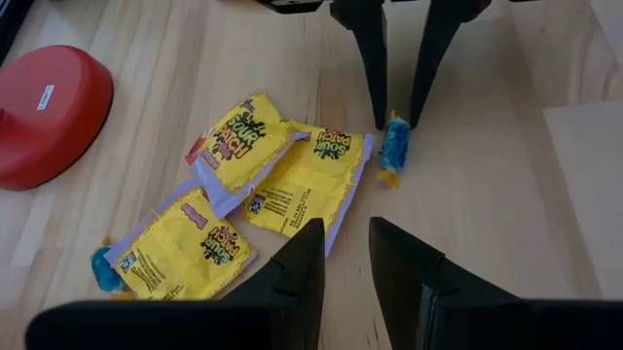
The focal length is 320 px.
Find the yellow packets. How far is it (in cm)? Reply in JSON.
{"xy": [303, 180], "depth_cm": 19.9}
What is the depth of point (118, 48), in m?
0.324
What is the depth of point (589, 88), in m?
0.188
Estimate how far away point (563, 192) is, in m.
0.170
